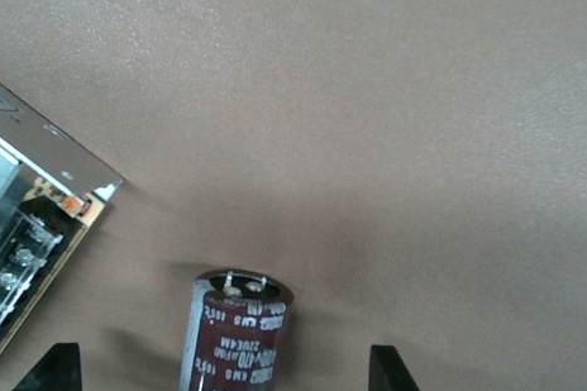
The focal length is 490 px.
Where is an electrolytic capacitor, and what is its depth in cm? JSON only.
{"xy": [230, 362], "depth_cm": 13.9}
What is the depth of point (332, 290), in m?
0.161
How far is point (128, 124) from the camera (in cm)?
15.8
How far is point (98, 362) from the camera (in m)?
0.170
